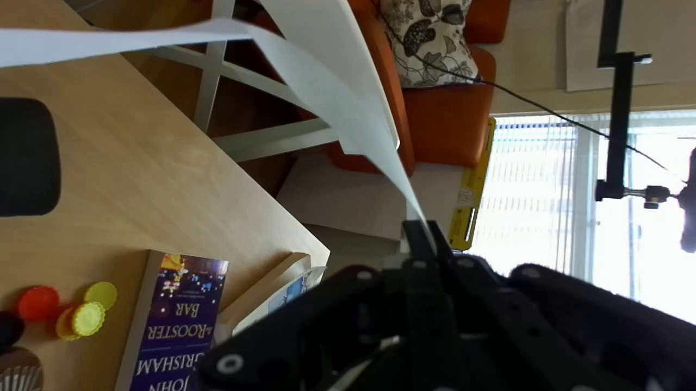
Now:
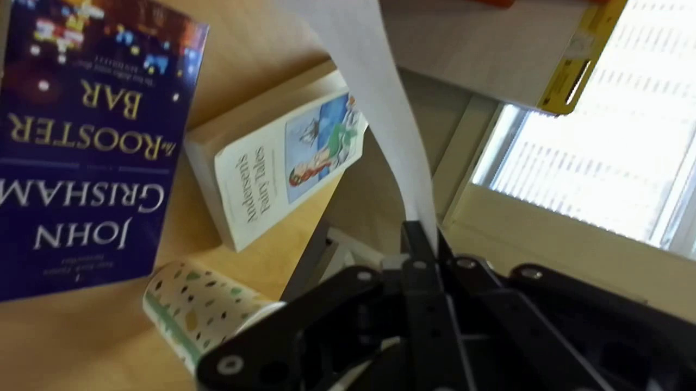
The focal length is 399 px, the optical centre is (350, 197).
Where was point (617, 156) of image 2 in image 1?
hidden
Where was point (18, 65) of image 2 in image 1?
[155, 303]
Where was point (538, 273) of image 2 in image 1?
on the gripper
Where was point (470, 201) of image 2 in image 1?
hidden
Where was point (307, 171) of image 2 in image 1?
hidden
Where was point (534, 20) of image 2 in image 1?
[430, 184]
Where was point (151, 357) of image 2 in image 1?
out of view
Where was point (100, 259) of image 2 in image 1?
out of view
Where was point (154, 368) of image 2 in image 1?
out of view
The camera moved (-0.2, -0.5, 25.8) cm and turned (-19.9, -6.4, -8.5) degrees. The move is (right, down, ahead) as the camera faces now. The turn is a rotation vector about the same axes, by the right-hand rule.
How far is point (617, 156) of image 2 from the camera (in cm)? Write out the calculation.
Match in image 1: hidden, so can't triangulate
Estimated depth ≈ 134.4 cm
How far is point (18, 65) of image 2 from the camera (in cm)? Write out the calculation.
Match in image 1: (155, 303)
Lens distortion: small
Corrected for the turn = (155, 303) rotated by (19.9, 6.4, 8.5) degrees = (208, 136)
Parallax in x = 208 − 18 = 190 px
Pixels from centre = 208 − 350 = -142 px
Depth = (focal length × move right − pixels from centre × move ahead) / parallax = (399 × (-0.2) − (-142) × 25.8) / 190 = (-79.8 − (-3663.6)) / 190 = 3583.8 / 190 = 18.9 cm
